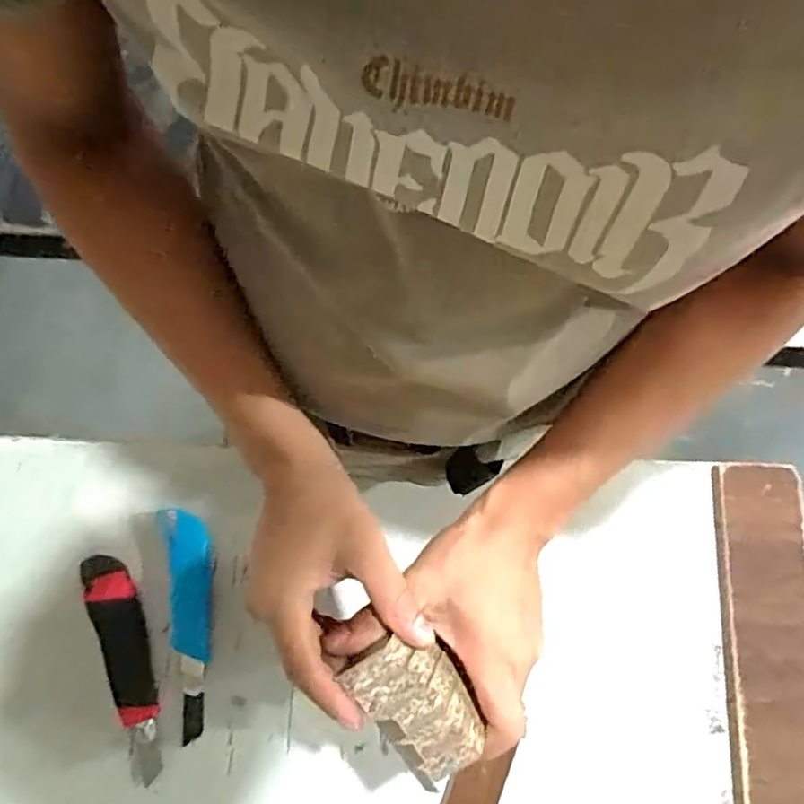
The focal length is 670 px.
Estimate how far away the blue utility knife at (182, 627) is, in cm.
54.8
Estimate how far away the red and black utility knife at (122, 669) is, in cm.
54.2
